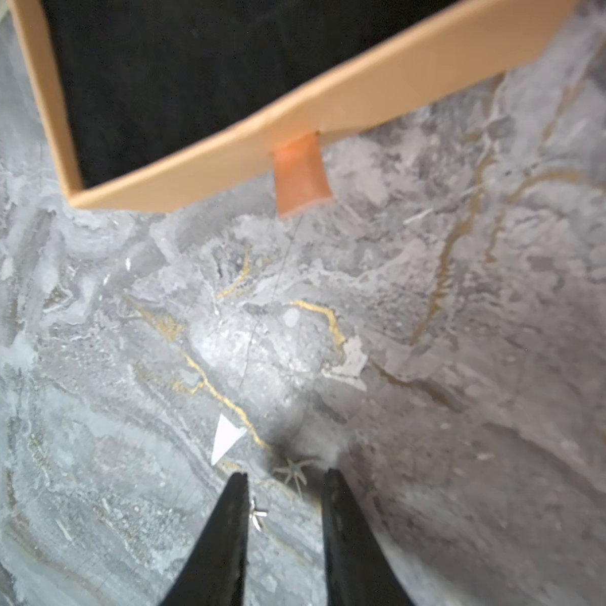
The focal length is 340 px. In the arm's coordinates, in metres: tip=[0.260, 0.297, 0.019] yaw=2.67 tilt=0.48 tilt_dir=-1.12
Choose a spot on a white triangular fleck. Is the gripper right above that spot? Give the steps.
White triangular fleck: at (229, 434)
Spot straight below the gripper: (300, 475)
Offset right in the picture: about -0.025 m
Offset up in the picture: about 0.007 m
Picture right, in the arm's axes = (cos(yaw), sin(yaw)) = (cos(2.67), sin(2.67)) = (-0.891, 0.454)
Picture up, in the arm's axes = (-sin(yaw), cos(yaw)) = (-0.454, -0.891)
Move = offset right * picture right + offset up * picture up = -0.025 * (-0.891, 0.454) + 0.007 * (-0.454, -0.891) = (0.019, -0.018) m
New position = tip + move = (0.260, 0.297) + (0.019, -0.018) = (0.279, 0.279) m
Distance to move = sqrt(0.019^2 + (-0.018)^2) = 0.026 m
Lined up (within 0.02 m)? 0.026 >= 0.02, so no
